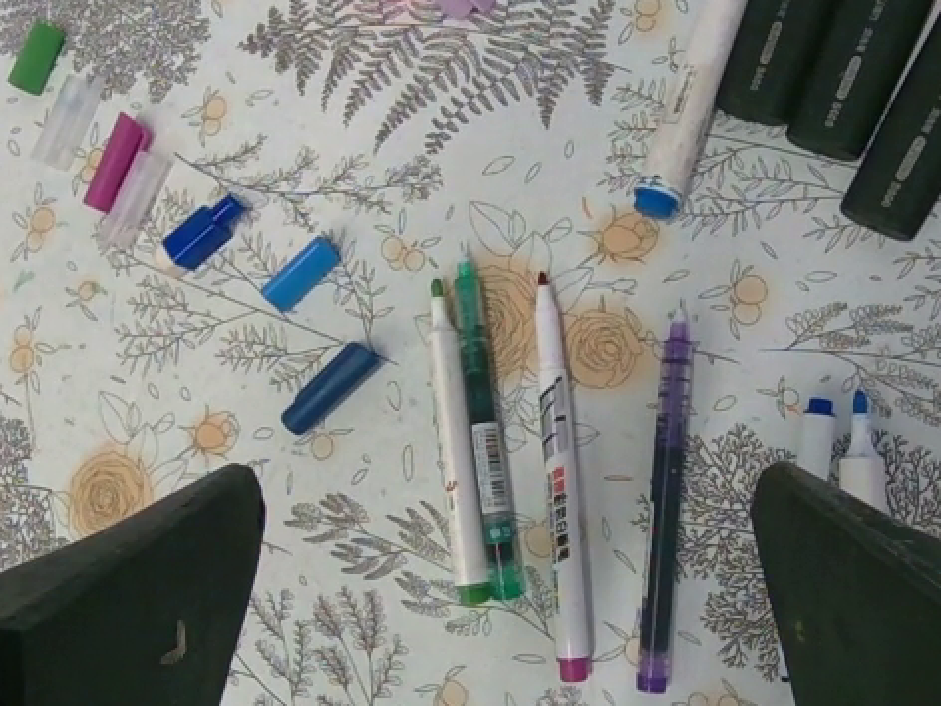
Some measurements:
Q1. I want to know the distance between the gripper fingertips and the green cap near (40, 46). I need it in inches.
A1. approximately 13.8 inches

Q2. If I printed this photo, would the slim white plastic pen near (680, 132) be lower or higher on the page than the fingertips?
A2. higher

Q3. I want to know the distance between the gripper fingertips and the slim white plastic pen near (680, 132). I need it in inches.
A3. approximately 6.7 inches

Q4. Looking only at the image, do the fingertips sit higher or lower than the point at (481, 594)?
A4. higher

